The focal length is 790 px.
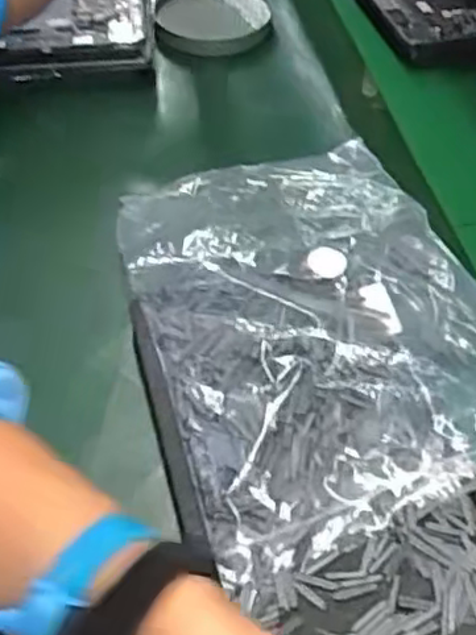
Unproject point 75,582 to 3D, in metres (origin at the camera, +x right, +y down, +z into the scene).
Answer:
(-0.054, 0.088, 0.280)

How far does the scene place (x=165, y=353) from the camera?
45.9 cm

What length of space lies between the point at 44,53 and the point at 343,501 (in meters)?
0.440

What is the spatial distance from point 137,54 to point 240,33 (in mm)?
117

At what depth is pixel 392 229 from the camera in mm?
546

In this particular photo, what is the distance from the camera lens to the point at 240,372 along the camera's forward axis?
44.5 cm

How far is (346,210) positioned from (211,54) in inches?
9.55

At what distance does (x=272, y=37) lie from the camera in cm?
69.7

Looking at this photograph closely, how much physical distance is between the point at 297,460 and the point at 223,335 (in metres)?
0.083

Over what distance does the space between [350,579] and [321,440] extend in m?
0.072

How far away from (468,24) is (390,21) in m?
0.073

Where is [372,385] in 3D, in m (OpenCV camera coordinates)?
(0.075, 0.036, 0.442)

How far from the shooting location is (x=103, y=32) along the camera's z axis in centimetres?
65.6

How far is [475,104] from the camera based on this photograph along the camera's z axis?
0.660m

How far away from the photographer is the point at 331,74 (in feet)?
2.219

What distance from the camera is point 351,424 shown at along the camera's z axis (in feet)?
1.451

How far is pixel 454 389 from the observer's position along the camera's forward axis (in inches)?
17.36

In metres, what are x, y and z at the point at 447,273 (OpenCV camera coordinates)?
(0.139, -0.030, 0.519)
